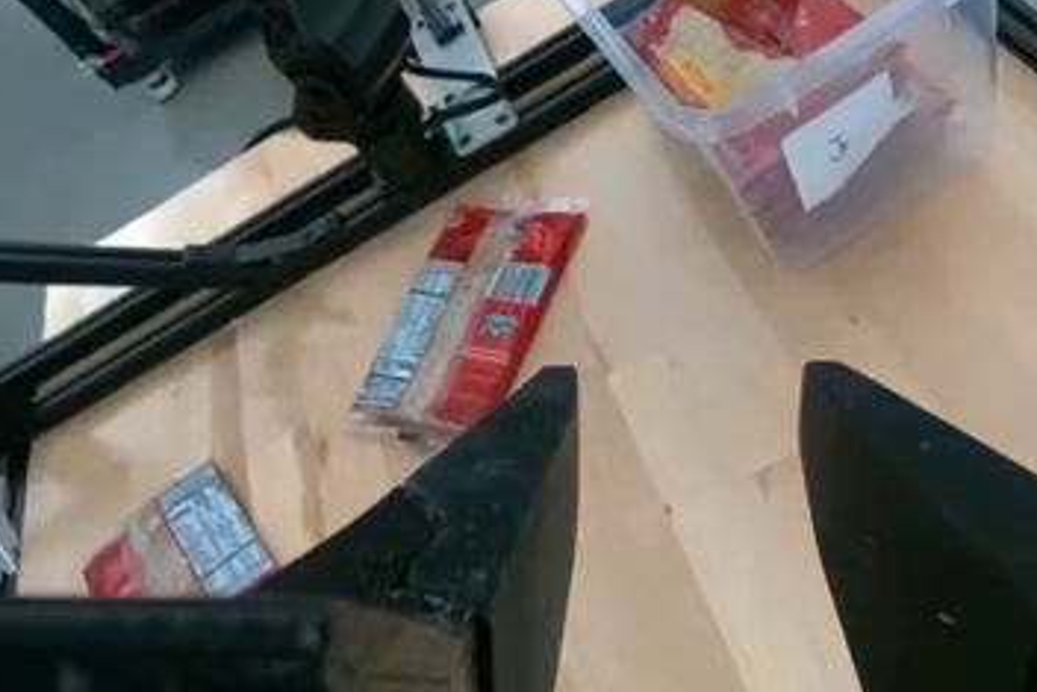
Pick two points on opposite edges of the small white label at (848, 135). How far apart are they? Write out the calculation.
Actual size: about 6.3 cm
Edge pixels: (793, 177), (899, 98)
Size in pixels = sqrt((899 - 793)^2 + (177 - 98)^2) = 132 px
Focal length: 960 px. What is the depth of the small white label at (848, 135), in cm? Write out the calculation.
Distance from the camera = focal length * actual size / size in pixels = 960 * 6.3 / 132 = 45.8 cm
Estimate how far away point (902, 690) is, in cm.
7.9
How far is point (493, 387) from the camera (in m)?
0.55
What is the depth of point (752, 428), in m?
0.48
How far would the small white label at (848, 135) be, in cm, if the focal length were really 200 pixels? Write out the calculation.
Distance from the camera = focal length * actual size / size in pixels = 200 * 6.3 / 132 = 9.5 cm
